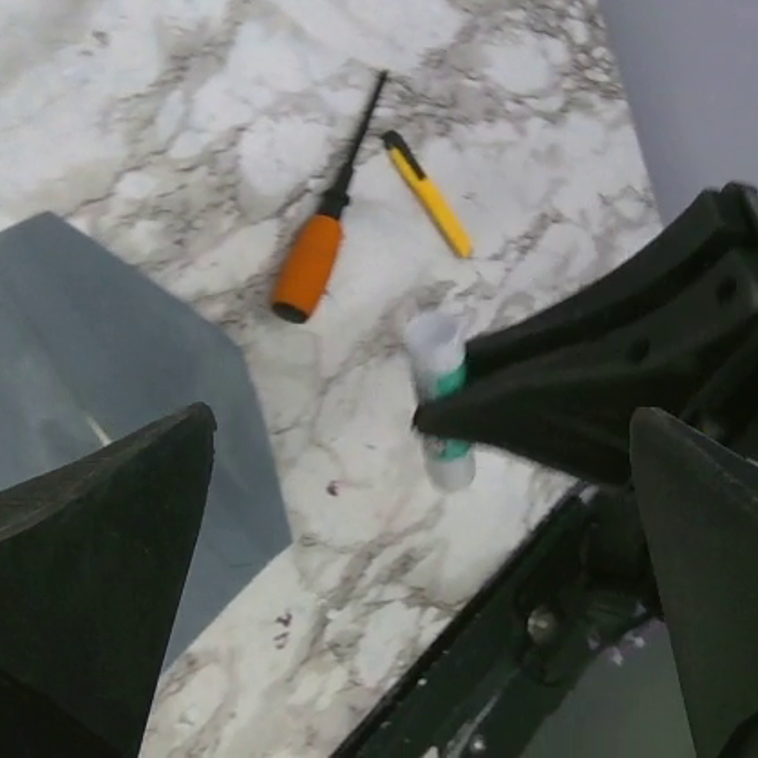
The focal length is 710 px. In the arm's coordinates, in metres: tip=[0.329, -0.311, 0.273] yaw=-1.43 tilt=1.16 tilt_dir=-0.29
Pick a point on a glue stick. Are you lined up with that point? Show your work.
Glue stick: pixel (433, 337)
Spot straight below the gripper: (63, 414)
Error right in the picture: about 0.059 m
Error up in the picture: about 0.027 m
Picture right, in the arm's axes = (cos(yaw), sin(yaw)) = (cos(-1.43), sin(-1.43)) = (0.140, -0.990)
Picture up, in the arm's axes = (-sin(yaw), cos(yaw)) = (0.990, 0.140)
Move = error right * picture right + error up * picture up = 0.059 * (0.140, -0.990) + 0.027 * (0.990, 0.140) = (0.035, -0.055) m
New position = tip + move = (0.329, -0.311) + (0.035, -0.055) = (0.364, -0.366) m
Length of the move = sqrt(0.035^2 + (-0.055)^2) = 0.065 m
Lined up (within 0.02 m)? 0.065 >= 0.02, so no
